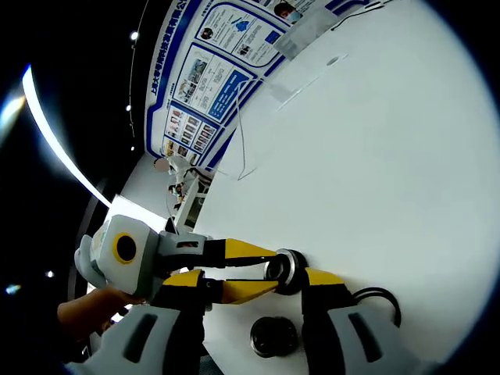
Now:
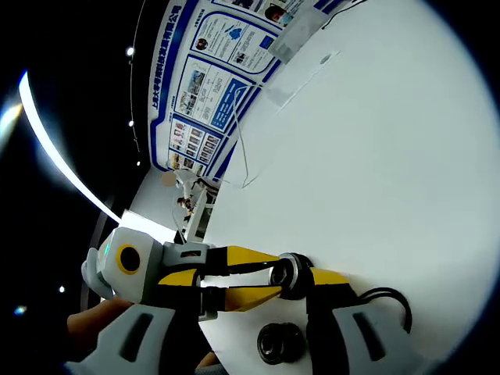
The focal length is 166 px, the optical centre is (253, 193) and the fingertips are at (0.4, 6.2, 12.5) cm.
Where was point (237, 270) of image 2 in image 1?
[234, 263]
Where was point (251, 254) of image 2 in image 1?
[249, 248]
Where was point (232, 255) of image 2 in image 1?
[230, 248]
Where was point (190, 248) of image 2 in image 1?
[186, 239]
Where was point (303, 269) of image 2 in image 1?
[299, 267]
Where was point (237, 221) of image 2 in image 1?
[231, 213]
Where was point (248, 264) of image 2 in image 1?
[245, 258]
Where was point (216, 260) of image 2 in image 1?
[214, 252]
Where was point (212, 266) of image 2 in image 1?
[210, 258]
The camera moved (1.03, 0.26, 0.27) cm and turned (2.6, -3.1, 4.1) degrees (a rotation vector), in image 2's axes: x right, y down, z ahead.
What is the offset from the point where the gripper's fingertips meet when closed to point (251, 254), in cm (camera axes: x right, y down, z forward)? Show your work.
Match in image 1: (249, 248)
Lens distortion: too large to triangulate
Depth ≈ 14.1 cm
Right of the camera ≈ -0.2 cm
Down from the camera ≈ 5.4 cm
From the fingertips = (right, down, depth) - fingertips = (-0.2, 5.4, 14.1) - (0.4, 6.2, 12.5) = (-0.6, -0.8, 1.6) cm
Is that point where the fingertips would close? no
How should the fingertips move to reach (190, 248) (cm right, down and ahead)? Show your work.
Match in image 1: (186, 239)
Lens distortion: small
Without the rotation = (186, 239) rotated by (-2.6, 3.1, -4.1) degrees = (199, 251)
Parallax in x = 199 - 190 = 9 px, too small to triangulate
Depth ≈ 16.0 cm
Right of the camera ≈ -6.7 cm
Down from the camera ≈ 5.9 cm
From the fingertips = (right, down, depth) - fingertips = (-6.7, 5.9, 16.0) - (0.4, 6.2, 12.5) = (-7.1, -0.3, 3.5) cm
Is that point where the fingertips would close? no
